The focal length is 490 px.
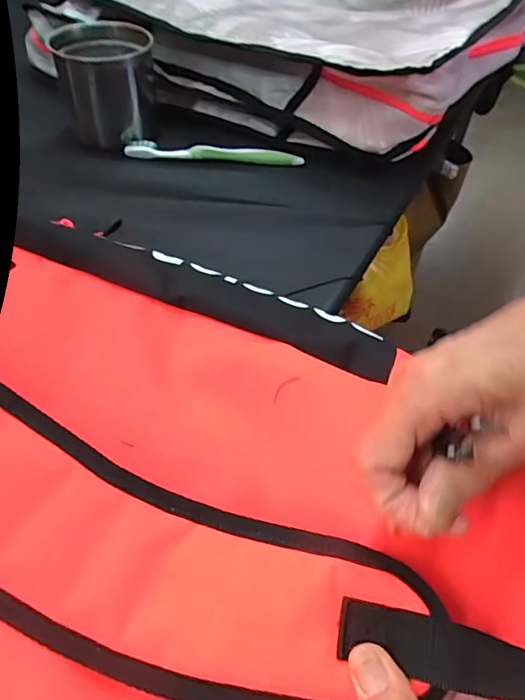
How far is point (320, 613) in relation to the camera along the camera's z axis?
0.722 feet

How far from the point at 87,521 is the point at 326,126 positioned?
0.43 metres

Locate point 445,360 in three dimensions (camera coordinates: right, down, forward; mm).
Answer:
(76, 5, 202)

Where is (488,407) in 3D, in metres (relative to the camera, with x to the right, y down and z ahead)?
(0.092, 0.023, 0.199)

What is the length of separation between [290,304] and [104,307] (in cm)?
13.1

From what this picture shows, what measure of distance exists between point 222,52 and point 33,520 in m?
0.51

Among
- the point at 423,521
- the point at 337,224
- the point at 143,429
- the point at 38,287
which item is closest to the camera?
the point at 423,521

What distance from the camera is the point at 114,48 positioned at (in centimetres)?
52.1

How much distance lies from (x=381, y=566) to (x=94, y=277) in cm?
26.4

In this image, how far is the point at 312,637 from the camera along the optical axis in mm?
216

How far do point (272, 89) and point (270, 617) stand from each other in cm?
50.8

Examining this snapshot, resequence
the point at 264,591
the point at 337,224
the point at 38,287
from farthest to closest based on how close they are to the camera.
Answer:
1. the point at 337,224
2. the point at 38,287
3. the point at 264,591

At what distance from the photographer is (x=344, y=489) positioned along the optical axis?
275 millimetres

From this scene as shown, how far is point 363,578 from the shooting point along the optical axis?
0.22 meters

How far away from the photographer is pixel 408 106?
463 millimetres

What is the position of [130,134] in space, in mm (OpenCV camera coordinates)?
(-140, -229, 520)

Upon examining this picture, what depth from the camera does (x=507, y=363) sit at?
0.660 ft

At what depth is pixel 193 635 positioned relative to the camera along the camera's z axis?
217 millimetres

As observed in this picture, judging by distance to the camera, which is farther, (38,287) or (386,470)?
(38,287)

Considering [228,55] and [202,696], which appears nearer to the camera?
[202,696]

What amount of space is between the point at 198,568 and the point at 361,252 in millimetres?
328

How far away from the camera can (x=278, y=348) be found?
326 mm

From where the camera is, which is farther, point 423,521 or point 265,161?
point 265,161
